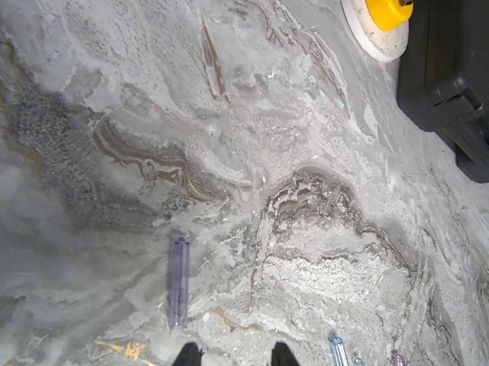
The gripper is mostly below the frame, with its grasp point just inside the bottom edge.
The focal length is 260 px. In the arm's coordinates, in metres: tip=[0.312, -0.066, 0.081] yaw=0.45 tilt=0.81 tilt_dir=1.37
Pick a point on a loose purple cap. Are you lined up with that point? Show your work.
Loose purple cap: pixel (179, 283)
Spot straight below the gripper: (175, 320)
Gap right in the picture ≈ 0.001 m
Gap up in the picture ≈ 0.021 m
Picture right, in the arm's axes = (cos(yaw), sin(yaw)) = (cos(0.45), sin(0.45)) = (0.900, 0.435)
Picture up, in the arm's axes = (-sin(yaw), cos(yaw)) = (-0.435, 0.900)
Move = gap right · picture right + gap up · picture up = 0.001 · (0.900, 0.435) + 0.021 · (-0.435, 0.900) = (-0.008, 0.019) m
Target = tip + move = (0.312, -0.066) + (-0.008, 0.019) = (0.304, -0.047) m
Distance to move = √((-0.008)² + 0.019²) = 0.021 m
Lined up (within 0.02 m)? 0.021 ≥ 0.02, so no
